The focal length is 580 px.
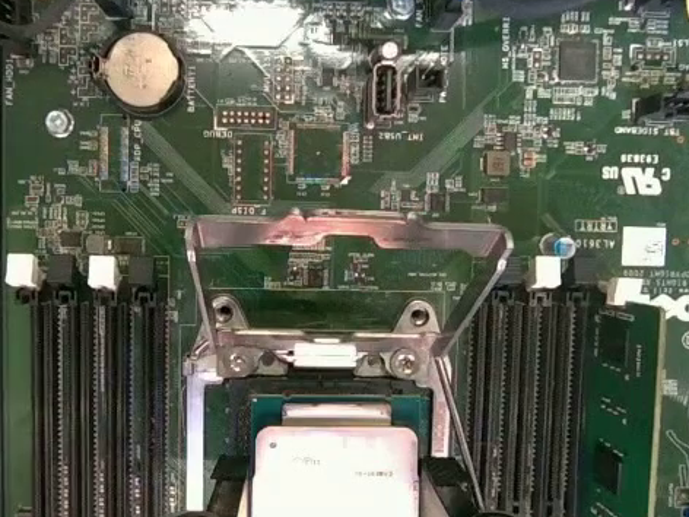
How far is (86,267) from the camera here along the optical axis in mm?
161

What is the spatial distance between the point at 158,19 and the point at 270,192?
5.8 cm

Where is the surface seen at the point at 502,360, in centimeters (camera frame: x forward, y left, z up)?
(17.2, -4.6, -3.0)

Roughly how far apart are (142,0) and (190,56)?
2.1 centimetres

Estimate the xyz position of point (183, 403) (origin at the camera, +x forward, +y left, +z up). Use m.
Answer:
(0.163, 0.046, -0.042)

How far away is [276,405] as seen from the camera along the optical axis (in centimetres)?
15.0

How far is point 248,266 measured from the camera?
0.165 m

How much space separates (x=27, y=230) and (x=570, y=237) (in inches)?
6.20

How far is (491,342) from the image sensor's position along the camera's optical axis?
171 millimetres

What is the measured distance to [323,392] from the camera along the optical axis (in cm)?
15.4

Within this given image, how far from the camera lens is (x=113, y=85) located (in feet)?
0.499

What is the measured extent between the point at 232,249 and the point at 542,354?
0.312 feet

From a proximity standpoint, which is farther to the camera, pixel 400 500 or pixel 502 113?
pixel 502 113

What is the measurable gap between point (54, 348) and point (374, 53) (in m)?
0.122

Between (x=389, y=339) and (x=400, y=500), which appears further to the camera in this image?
(x=389, y=339)

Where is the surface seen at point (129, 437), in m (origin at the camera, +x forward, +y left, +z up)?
(0.162, 0.062, -0.052)

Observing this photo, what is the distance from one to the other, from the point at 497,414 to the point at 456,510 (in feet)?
0.199

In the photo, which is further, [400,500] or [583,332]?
[583,332]

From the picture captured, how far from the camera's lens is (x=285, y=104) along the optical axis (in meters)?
0.164

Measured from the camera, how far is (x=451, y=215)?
0.560 feet

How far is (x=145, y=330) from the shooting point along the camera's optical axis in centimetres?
16.0
